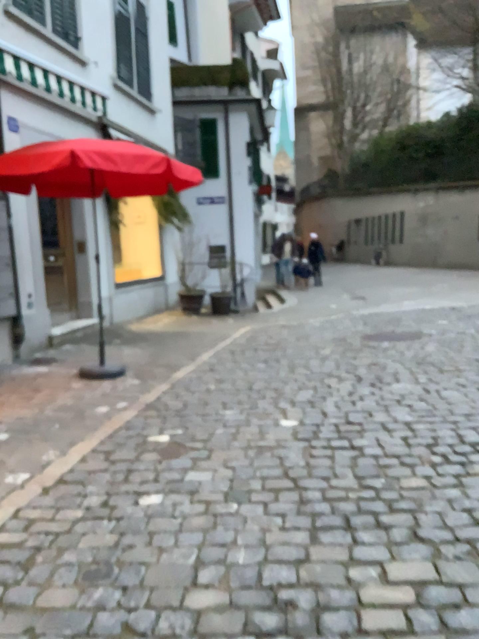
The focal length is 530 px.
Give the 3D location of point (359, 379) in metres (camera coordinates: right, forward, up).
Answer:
(1.05, 4.63, -0.58)

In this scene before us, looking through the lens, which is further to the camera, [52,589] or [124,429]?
[124,429]

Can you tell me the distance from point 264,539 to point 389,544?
0.51 m

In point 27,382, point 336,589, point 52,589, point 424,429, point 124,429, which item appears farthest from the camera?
point 27,382

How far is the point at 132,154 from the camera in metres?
4.38

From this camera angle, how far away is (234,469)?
298 cm

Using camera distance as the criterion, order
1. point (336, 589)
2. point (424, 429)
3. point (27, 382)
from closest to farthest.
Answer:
point (336, 589)
point (424, 429)
point (27, 382)

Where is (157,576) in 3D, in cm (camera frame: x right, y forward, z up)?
(-31, 206, -102)

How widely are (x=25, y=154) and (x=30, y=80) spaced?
0.61 meters

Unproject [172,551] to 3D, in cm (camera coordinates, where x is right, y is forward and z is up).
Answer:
(-28, 222, -99)

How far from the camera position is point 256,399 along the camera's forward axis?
421 cm

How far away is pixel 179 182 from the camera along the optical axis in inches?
179

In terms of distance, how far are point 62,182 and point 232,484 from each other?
2722 millimetres

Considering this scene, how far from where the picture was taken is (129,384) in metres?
4.73

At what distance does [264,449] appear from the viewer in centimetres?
323

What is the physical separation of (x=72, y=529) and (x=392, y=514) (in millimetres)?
1447

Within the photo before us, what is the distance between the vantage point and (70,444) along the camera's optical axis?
3445mm

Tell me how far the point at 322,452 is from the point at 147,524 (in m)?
1.15

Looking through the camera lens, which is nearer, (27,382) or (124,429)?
(124,429)

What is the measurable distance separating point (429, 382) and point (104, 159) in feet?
10.4

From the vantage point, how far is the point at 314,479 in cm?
280

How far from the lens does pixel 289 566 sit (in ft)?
6.77
